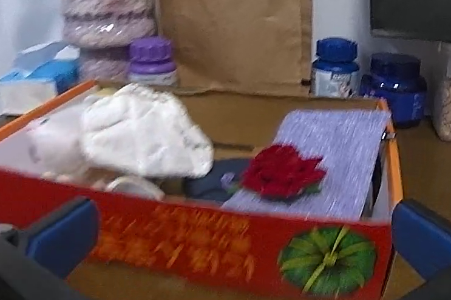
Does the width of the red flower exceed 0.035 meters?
yep

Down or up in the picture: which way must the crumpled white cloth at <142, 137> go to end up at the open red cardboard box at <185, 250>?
down

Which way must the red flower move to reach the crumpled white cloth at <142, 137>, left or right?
left

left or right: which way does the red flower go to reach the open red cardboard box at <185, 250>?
left

